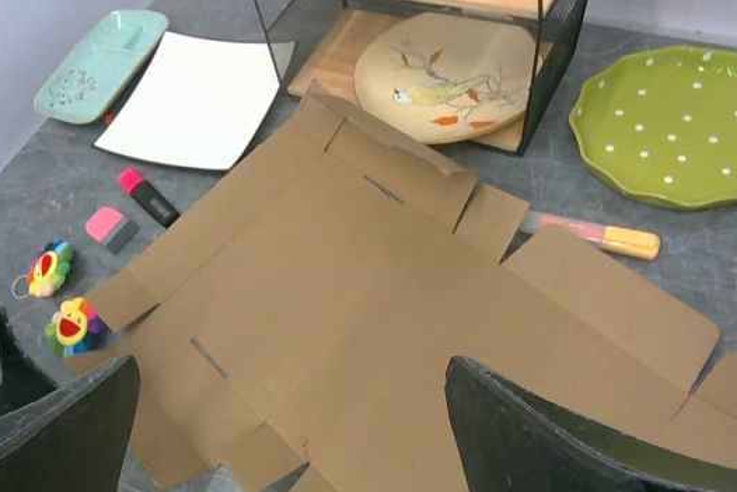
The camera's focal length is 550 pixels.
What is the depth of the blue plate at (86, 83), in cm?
83.1
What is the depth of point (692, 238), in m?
0.48
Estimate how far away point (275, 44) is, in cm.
68.5
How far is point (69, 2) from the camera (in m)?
0.81
